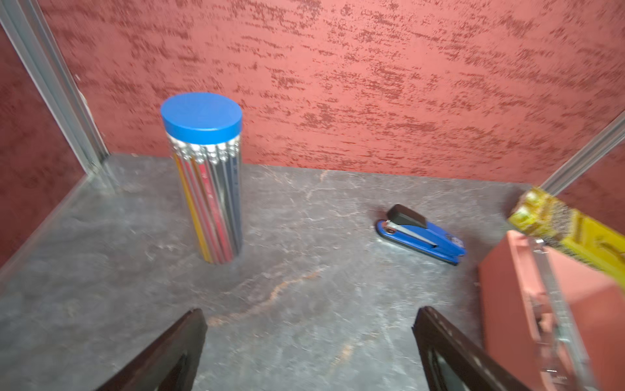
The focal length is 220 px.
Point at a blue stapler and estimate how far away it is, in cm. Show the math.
Location: (407, 228)
Edge pixels: (387, 219), (465, 250)
Apparent size = √((465 − 387)² + (250 − 219)²) = 84 px
Physical size ≈ 14.4 cm
Depth = focal length × physical size / apparent size = 220 × 14.4 / 84 = 37.7 cm
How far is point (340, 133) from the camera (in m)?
0.488
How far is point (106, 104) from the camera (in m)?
0.390
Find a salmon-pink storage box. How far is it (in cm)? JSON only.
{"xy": [511, 281], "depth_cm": 31.3}
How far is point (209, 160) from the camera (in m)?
0.200
